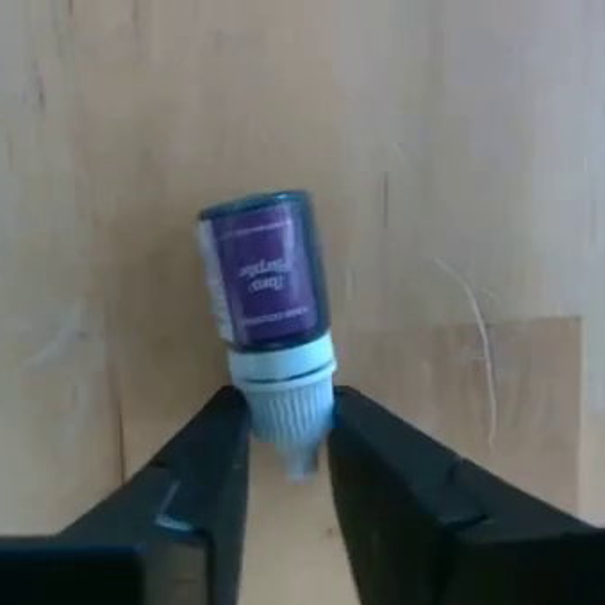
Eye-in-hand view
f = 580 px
Input: Jaw opening for the purple bottle @ (256,229), in mm? Tell me briefly.
Output: Around 15 mm, I'd say.
Input: So how far away from us is the purple bottle @ (256,229) in this picture, in mm? Tell me briefly.
Output: 81 mm from the camera.
Input: What does the purple bottle @ (256,229) measure lengthwise, in mm? Tell me briefly.
Output: 44 mm end to end.
Input: I'd like the distance from the camera to the white cap @ (284,377). (Unit: mm) Tell me briefly.
Output: It's roughly 85 mm from the lens.
